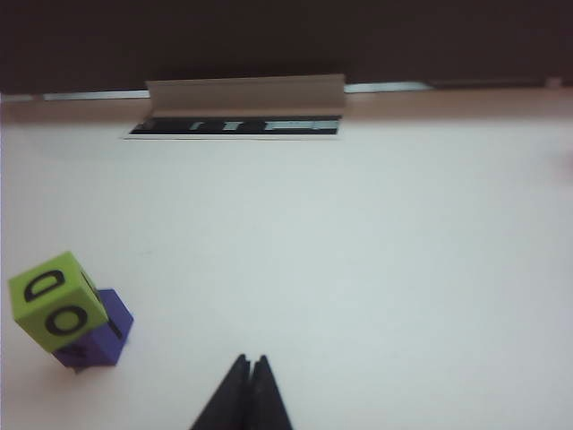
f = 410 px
The stacked green block near column 54, row 301 is at a depth of 12 inches.
The spot at pixel column 366, row 242 and the stacked green block near column 54, row 301 are 12 inches apart.
By my estimate, the spot at pixel column 222, row 184 is 22 inches from the camera.
Going straight from the spot at pixel column 520, row 188 to the spot at pixel column 138, row 86 covers 27 inches.
From the camera's viewpoint, the closer of the spot at pixel column 520, row 188 and the spot at pixel column 103, row 371 is the spot at pixel column 103, row 371.
Along the camera's viewing axis, the spot at pixel column 138, row 86 is 32 inches out.
